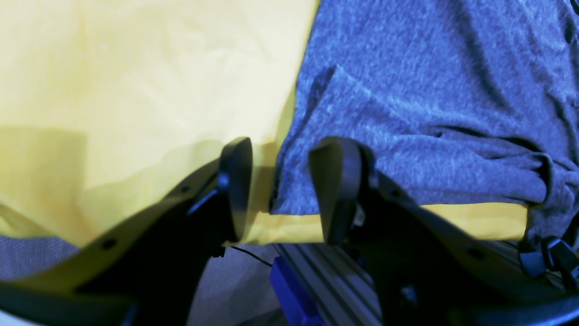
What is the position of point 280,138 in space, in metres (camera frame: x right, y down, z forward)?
(-0.008, -0.017, 0.151)

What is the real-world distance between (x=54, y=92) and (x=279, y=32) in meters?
0.110

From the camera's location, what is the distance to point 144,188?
0.426 ft

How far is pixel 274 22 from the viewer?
0.440ft

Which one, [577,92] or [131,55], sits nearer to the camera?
[131,55]

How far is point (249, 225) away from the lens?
161mm

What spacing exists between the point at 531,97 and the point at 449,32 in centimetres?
12.6

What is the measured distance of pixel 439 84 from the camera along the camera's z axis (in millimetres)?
198

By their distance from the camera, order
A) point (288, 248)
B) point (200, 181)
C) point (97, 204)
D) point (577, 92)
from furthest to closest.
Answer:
point (288, 248) > point (577, 92) > point (97, 204) > point (200, 181)

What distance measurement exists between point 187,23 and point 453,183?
21.3 centimetres

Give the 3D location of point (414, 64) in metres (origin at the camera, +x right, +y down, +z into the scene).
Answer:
(0.090, -0.076, 0.184)

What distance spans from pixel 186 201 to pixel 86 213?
3.39 inches

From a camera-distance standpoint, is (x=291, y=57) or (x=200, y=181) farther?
(x=291, y=57)

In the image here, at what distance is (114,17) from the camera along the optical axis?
10.7 cm

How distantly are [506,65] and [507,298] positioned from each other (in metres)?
0.255

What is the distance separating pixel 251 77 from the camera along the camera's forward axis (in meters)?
0.137

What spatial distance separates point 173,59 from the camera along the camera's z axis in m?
0.120

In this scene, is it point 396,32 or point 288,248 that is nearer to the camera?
point 396,32

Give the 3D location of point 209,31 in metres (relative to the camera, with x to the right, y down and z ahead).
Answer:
(-0.042, -0.067, 0.122)

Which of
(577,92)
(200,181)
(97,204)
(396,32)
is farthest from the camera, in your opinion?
(577,92)

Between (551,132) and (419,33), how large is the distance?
0.207 metres

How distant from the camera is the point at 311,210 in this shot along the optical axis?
0.542 feet

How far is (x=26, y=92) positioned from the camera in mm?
103
